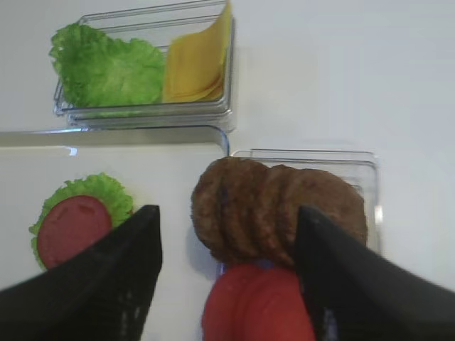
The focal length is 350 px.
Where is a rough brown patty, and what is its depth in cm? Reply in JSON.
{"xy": [267, 202], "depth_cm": 30.1}
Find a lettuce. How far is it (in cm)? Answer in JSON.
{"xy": [104, 71], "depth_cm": 41.9}
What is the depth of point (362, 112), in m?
0.375
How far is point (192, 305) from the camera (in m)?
0.337
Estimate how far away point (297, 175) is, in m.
0.312
